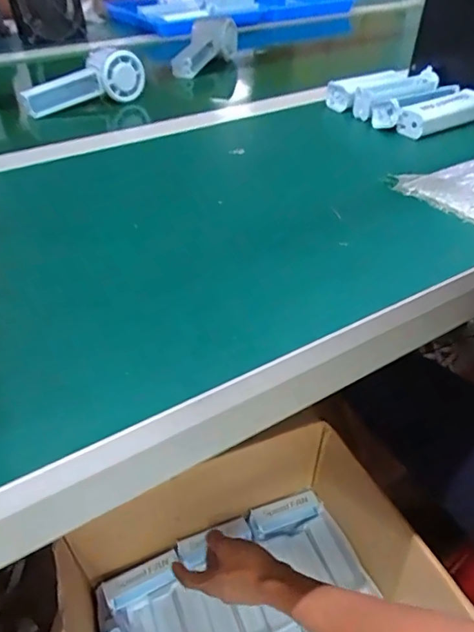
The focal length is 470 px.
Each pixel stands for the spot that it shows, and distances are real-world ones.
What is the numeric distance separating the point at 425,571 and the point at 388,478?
426 millimetres

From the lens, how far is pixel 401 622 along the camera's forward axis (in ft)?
1.166

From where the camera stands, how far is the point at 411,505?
931 mm

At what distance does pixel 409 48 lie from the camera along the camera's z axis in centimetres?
127.1

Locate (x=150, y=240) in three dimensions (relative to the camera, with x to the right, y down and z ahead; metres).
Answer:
(-0.089, -0.077, 0.487)

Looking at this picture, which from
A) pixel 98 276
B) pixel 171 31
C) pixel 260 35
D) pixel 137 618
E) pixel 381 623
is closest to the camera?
pixel 381 623

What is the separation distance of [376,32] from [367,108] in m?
0.822

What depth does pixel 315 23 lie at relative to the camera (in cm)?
106.5

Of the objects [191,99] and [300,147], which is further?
[191,99]

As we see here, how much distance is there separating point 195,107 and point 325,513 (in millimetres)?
663

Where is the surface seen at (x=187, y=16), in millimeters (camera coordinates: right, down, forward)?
(-95, -569, 918)

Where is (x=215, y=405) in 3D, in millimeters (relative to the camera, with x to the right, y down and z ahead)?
(-12, 48, 250)

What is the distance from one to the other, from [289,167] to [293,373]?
32.4cm

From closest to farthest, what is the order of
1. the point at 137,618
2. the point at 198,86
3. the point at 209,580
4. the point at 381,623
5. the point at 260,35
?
the point at 381,623, the point at 209,580, the point at 137,618, the point at 198,86, the point at 260,35

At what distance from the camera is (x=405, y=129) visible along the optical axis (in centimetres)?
51.2

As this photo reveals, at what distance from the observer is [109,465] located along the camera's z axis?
230mm

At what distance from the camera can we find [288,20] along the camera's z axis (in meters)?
1.034

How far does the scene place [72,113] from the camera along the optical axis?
24.30 inches

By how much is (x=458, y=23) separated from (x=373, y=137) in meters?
0.237

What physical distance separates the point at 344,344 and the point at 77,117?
0.513m

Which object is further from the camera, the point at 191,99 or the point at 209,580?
the point at 191,99

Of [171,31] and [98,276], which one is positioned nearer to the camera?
[98,276]

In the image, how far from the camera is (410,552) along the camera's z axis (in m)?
0.500
